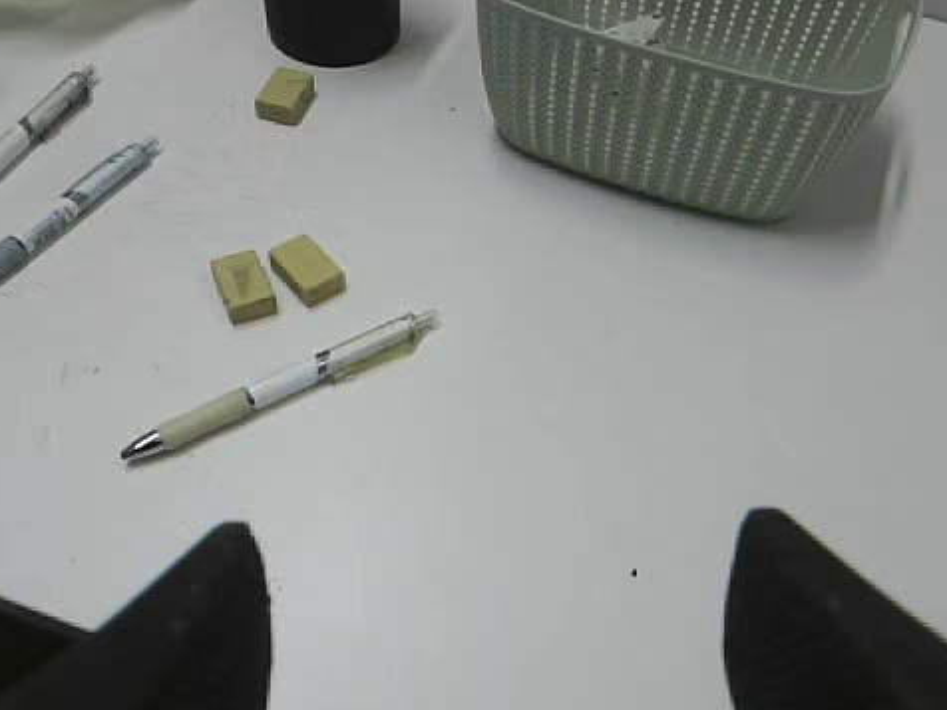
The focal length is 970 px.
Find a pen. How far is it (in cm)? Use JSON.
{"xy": [396, 337], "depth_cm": 43.8}
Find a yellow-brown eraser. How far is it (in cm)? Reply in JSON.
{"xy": [299, 261], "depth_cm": 45.3}
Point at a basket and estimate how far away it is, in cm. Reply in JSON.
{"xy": [705, 78], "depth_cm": 43.8}
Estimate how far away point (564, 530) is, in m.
0.387
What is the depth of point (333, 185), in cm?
50.3
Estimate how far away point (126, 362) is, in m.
0.423
